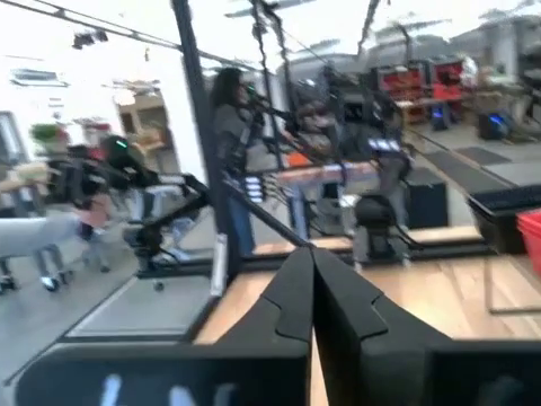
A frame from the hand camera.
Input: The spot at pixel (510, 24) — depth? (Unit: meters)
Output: roughly 4.780 meters
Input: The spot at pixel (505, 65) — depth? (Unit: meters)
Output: roughly 4.920 meters
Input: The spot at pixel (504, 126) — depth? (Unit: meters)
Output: roughly 5.077 meters
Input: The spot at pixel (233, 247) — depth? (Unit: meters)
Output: roughly 0.913 meters
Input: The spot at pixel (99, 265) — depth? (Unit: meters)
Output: roughly 3.275 meters
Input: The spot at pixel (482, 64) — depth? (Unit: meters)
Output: roughly 4.968 meters
